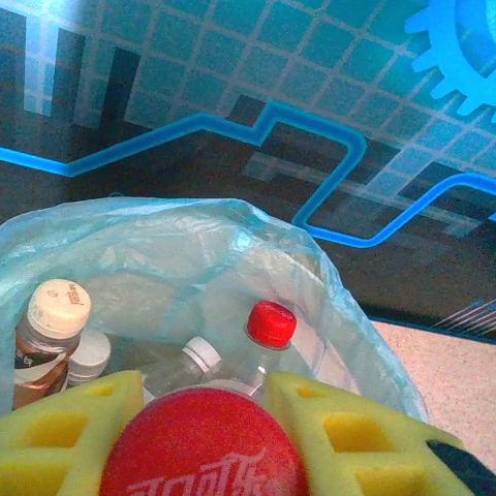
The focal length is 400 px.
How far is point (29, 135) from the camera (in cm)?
37.9
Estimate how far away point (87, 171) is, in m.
0.416
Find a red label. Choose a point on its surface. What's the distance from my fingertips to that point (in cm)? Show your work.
Where the fingertips would meet: pixel (202, 395), depth ≈ 9.3 cm
Red label: pixel (204, 445), depth ≈ 5.8 cm
Forward = object depth - fingertip depth = 5.8 - 9.3 = -3.5 cm
Right of the fingertips ≈ 0.0 cm
Down from the fingertips ≈ -0.6 cm
Distance = sqrt(forward^2 + right^2 + down^2) = sqrt((-3.5)^2 + 0.0^2 + (-0.6)^2) = 3.6 cm
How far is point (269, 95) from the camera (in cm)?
34.5
